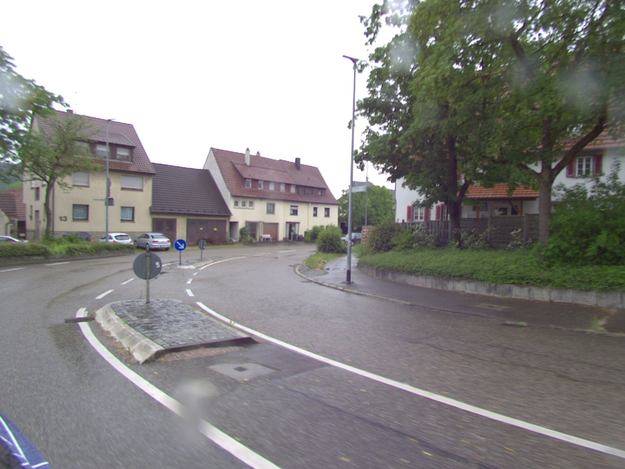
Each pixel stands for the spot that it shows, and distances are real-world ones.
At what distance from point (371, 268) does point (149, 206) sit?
2777 cm

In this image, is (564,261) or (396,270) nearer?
(564,261)

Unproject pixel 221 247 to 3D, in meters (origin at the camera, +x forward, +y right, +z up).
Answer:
(41.43, -9.45, -1.28)

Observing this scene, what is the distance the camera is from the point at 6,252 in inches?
752

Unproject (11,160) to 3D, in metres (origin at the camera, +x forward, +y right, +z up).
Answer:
(22.54, -16.71, 3.99)

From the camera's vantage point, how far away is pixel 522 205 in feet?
67.1

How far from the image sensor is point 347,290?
13.6 meters

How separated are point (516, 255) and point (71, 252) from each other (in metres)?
22.0

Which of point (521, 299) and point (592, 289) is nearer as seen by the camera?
point (592, 289)

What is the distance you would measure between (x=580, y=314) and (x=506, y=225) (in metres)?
7.57

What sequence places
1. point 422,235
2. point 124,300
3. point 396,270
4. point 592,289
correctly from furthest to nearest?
point 422,235 > point 396,270 > point 124,300 > point 592,289

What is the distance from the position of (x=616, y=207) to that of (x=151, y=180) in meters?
36.9

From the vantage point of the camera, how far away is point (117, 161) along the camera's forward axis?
3687cm

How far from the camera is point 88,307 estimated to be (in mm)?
9255

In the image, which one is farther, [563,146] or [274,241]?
[274,241]

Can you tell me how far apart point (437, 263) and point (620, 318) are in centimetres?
595

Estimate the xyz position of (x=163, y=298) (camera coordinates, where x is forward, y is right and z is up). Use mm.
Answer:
(10673, -3953, -1663)

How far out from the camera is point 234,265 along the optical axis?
23664 mm

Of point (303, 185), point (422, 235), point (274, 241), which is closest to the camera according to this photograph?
point (422, 235)

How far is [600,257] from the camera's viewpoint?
1015 cm

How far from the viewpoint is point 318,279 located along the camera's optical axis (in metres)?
17.3

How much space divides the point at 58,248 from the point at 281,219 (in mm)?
29489

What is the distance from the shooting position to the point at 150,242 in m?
33.9
